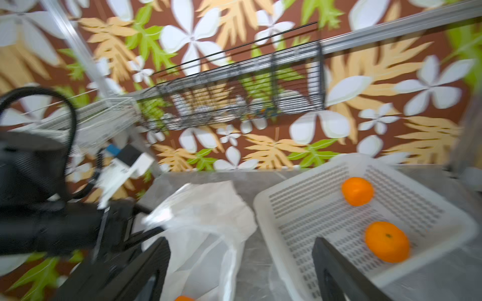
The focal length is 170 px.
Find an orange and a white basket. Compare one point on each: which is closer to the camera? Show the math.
Orange: at (387, 241), depth ≈ 34.8 cm
White basket: at (303, 210), depth ≈ 47.6 cm
Comparison: 34.8 < 47.6
Answer: orange
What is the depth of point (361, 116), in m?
0.523
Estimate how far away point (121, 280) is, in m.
0.063
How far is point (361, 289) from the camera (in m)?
0.061
